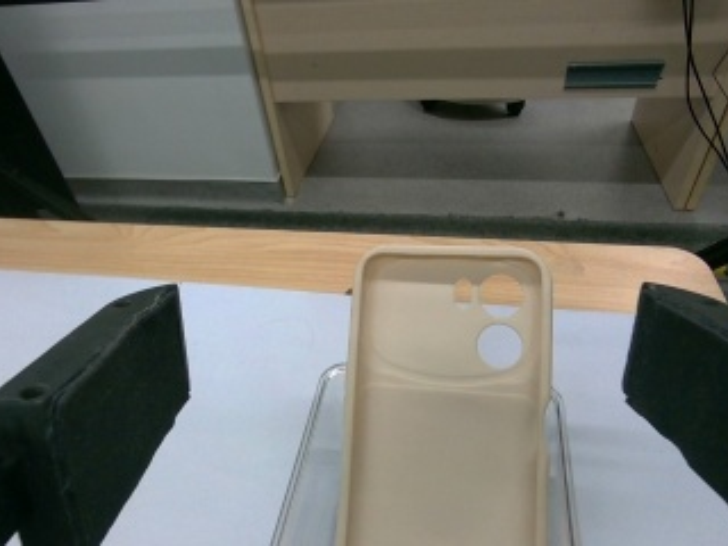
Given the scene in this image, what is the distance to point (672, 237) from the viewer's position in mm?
1305

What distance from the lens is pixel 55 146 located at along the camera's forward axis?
5.323ft

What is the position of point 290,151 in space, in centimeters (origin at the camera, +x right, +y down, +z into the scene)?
(-23.3, -38.5, 156.0)

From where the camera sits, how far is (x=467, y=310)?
0.690 ft

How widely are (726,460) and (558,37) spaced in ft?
4.217

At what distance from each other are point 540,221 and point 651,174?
444 mm

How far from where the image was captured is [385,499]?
198 mm

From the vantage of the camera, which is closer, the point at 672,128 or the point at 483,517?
the point at 483,517

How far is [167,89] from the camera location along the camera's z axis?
55.58 inches

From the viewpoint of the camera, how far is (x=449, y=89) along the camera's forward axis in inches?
50.82

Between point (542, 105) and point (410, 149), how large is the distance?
0.595 metres

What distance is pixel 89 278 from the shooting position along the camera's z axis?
0.399m

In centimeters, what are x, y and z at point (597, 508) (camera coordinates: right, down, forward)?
(11.0, 11.1, 23.2)

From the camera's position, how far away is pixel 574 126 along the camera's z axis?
179.4 cm

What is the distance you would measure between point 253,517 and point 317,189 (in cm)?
145.4

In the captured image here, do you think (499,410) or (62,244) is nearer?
(499,410)

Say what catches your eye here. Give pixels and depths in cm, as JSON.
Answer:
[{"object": "case", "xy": [447, 399], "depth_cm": 20.4}]

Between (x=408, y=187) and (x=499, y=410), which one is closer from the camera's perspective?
(x=499, y=410)
